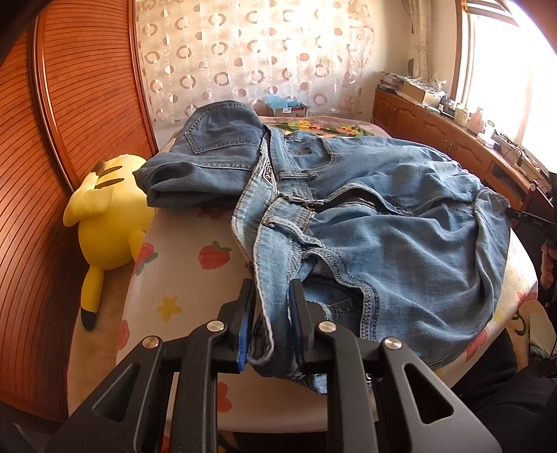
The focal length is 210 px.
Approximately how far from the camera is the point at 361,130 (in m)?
1.20

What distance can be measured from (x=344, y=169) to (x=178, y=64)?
6.298 ft

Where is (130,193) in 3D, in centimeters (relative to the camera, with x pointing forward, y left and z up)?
(43.5, 34.9, 10.2)

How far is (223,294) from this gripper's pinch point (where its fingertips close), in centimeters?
6.9

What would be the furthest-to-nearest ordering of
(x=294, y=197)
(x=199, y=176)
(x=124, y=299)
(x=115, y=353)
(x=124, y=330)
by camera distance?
1. (x=124, y=299)
2. (x=115, y=353)
3. (x=294, y=197)
4. (x=199, y=176)
5. (x=124, y=330)

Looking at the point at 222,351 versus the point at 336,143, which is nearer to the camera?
the point at 222,351

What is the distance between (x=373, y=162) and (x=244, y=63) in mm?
1777

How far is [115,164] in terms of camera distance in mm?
480

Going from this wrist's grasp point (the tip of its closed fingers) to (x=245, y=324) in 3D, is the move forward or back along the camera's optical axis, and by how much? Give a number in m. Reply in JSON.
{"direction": "back", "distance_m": 0.050}

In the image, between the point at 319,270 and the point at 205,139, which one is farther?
the point at 205,139

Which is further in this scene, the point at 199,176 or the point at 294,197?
the point at 294,197

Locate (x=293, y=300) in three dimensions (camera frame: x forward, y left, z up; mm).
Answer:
(93, -9, -29)

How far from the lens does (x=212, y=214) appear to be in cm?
25.4

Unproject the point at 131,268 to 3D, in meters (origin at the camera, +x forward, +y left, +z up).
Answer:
(0.426, 0.336, -0.079)

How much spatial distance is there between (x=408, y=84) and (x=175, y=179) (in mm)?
2043

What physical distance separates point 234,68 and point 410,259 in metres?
1.96

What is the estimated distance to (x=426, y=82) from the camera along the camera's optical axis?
1.20 m

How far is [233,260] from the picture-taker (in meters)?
0.21

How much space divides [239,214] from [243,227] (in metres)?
0.01

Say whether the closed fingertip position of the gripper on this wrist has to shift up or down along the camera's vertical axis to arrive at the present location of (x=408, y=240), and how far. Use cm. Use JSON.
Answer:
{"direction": "up", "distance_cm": 2.9}

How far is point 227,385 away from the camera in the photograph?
0.419 ft

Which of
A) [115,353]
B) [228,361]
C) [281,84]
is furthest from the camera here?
[281,84]

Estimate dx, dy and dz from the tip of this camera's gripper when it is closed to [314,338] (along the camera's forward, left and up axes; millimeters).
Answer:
(-58, -15, -3)

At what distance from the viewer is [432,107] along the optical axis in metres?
1.12

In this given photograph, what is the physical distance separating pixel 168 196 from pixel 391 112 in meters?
2.10

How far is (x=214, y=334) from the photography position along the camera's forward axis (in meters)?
0.07

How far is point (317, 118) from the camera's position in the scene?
4.259 feet
